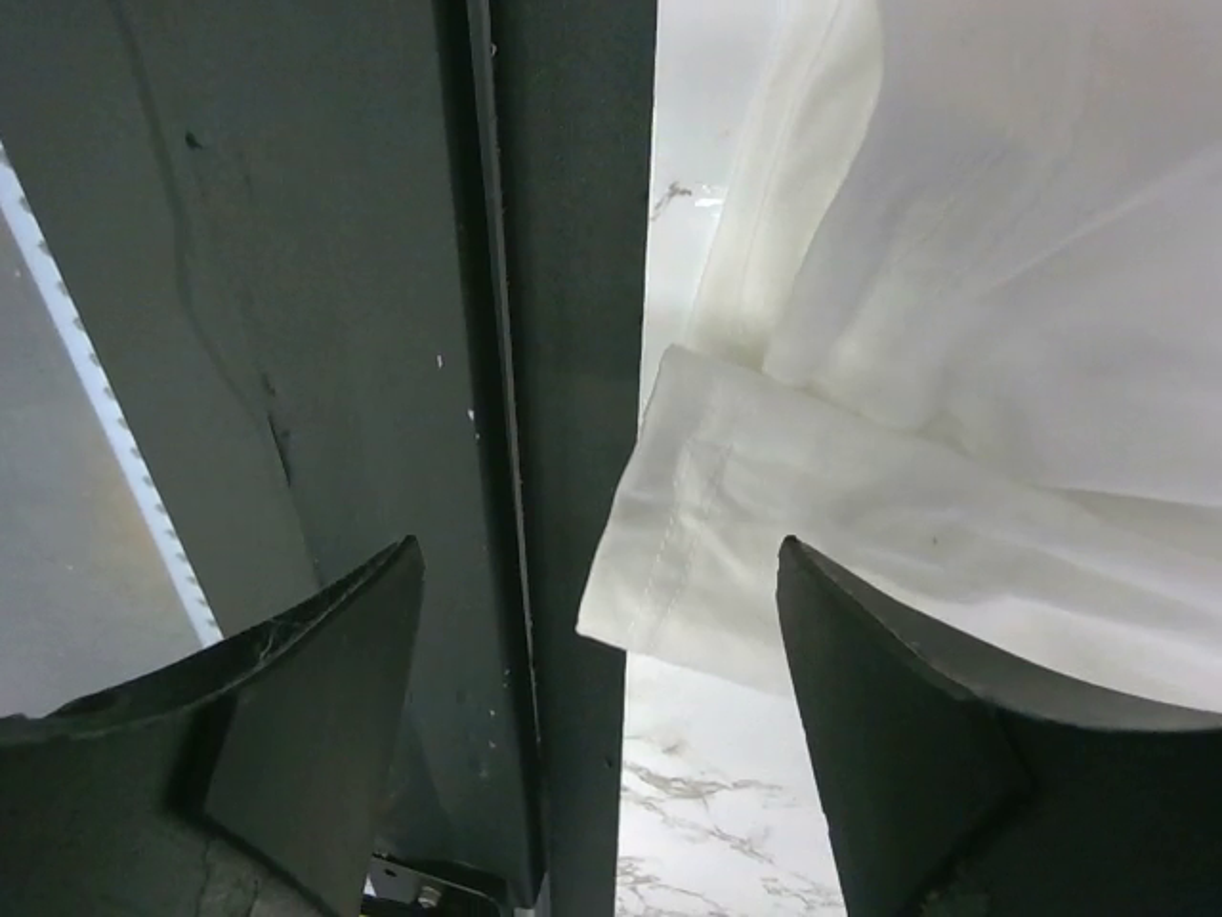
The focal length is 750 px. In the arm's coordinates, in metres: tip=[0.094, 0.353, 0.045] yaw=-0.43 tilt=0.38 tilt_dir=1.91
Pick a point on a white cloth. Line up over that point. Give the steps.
White cloth: pixel (951, 383)
Spot straight below the gripper: (641, 462)
Error right in the image: about 0.063 m
Error up in the image: about 0.031 m
Image right, in the arm's axes = (cos(yaw), sin(yaw)) = (cos(-0.43), sin(-0.43)) = (0.909, -0.417)
Image up, in the arm's axes = (-sin(yaw), cos(yaw)) = (0.417, 0.909)
Move = error right * image right + error up * image up = 0.063 * (0.909, -0.417) + 0.031 * (0.417, 0.909) = (0.070, 0.002) m
Target = tip + move = (0.094, 0.353) + (0.070, 0.002) = (0.164, 0.355) m
Distance to move = sqrt(0.070^2 + 0.002^2) = 0.070 m
Lined up already (within 0.02 m)? 0.070 >= 0.02, so no
